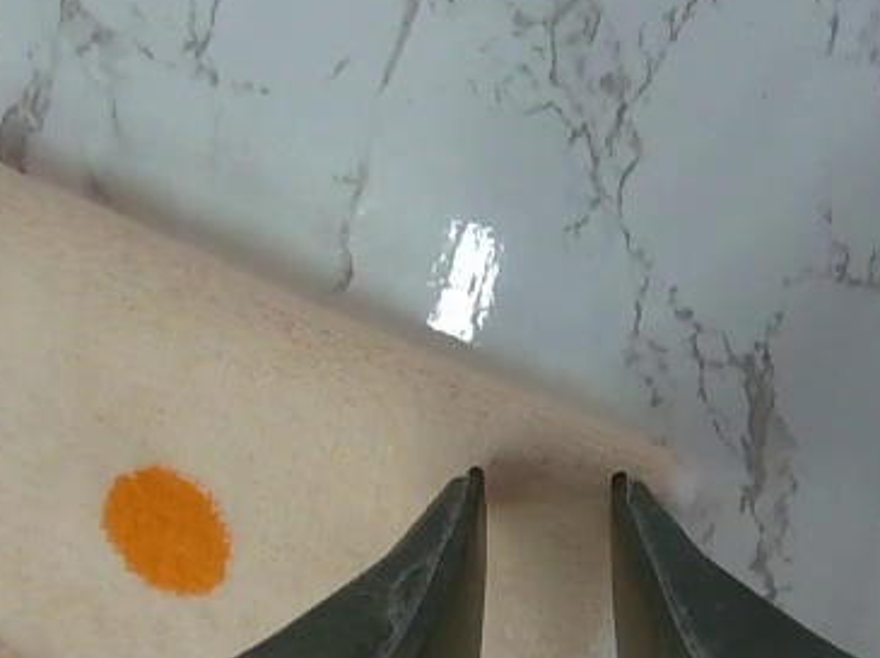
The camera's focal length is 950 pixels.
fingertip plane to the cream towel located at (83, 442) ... 1.1 inches
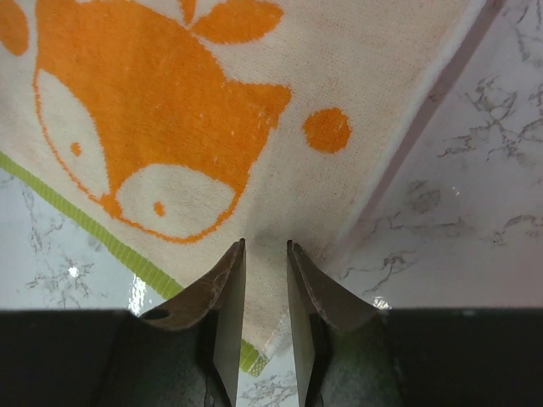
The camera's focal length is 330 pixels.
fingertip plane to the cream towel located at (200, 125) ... 1.9 inches
